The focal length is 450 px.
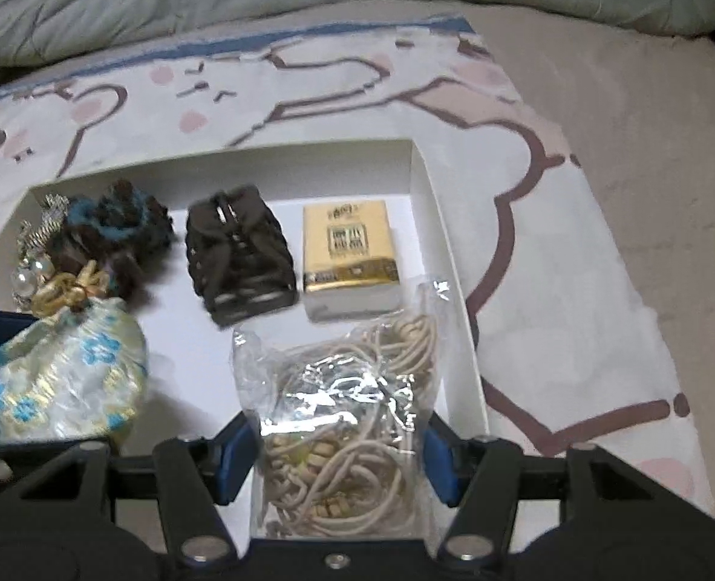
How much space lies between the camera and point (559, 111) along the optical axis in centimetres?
42.4

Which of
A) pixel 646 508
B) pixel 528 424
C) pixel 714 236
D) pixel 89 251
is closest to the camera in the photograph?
pixel 646 508

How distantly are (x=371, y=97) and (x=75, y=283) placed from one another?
0.313m

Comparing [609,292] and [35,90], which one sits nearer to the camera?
[609,292]

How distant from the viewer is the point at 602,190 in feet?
1.173

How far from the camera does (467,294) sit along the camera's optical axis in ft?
0.895

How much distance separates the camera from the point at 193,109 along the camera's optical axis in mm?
425

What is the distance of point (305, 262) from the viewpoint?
0.258 m

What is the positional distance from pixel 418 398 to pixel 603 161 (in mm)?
374

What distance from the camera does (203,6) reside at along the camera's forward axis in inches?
23.39

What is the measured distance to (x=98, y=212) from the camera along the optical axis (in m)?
0.255

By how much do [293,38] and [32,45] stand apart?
19.76 inches

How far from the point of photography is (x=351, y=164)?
1.015ft

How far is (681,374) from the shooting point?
24.8 cm

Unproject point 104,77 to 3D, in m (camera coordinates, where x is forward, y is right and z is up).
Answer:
(0.478, -0.328, 0.285)

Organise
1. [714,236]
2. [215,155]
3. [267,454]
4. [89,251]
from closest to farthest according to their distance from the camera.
[267,454] < [89,251] < [215,155] < [714,236]

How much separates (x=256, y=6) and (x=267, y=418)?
2.294ft

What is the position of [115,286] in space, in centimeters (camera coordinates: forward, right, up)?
(24.8, -14.7, 0.3)

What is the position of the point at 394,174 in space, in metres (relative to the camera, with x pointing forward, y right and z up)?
(0.316, 0.027, 0.083)

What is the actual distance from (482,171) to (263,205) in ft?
0.581

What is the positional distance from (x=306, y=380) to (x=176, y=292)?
0.181 metres

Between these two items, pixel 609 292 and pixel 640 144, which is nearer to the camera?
pixel 609 292

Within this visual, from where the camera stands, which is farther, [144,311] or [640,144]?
[640,144]
